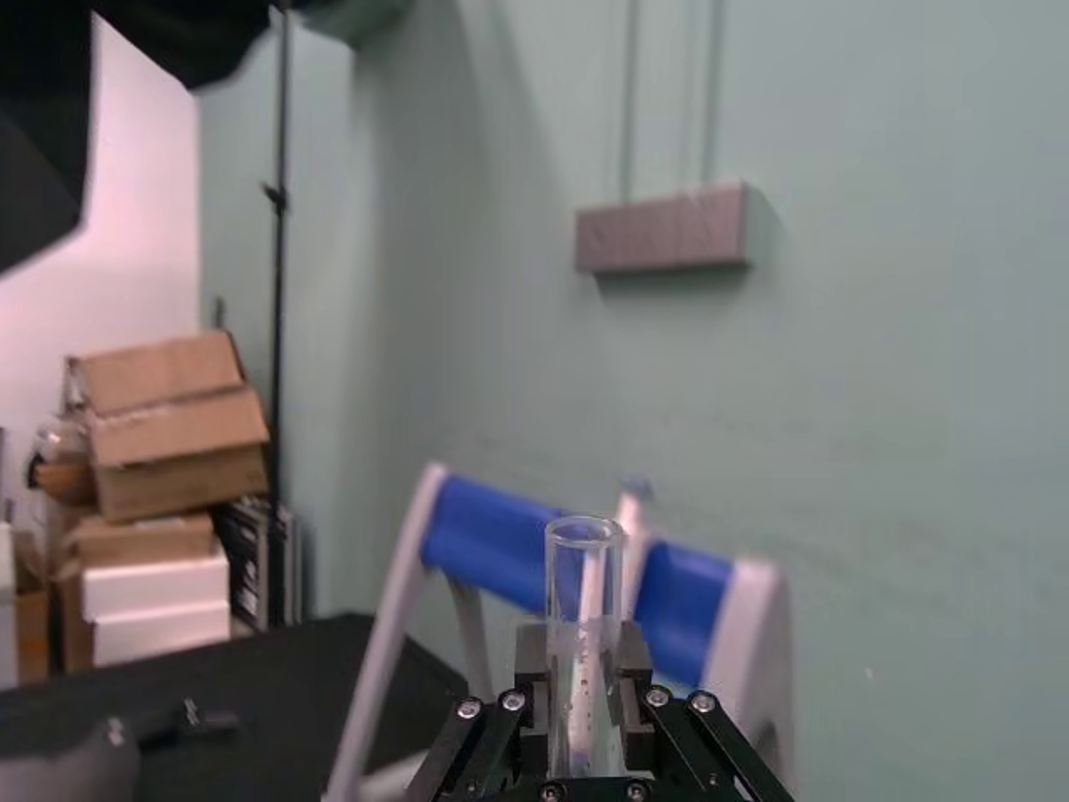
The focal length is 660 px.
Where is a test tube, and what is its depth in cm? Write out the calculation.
Location: (580, 684)
Opposite edges: (547, 647), (617, 647)
Apparent span = 617 − 547 = 70 px
True span ≈ 1.6 cm
Depth = focal length × true span ÷ apparent span = 660 × 1.6 ÷ 70 = 15.1 cm
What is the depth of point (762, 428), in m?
0.76
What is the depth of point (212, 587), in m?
1.66
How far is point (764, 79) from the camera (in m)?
0.74
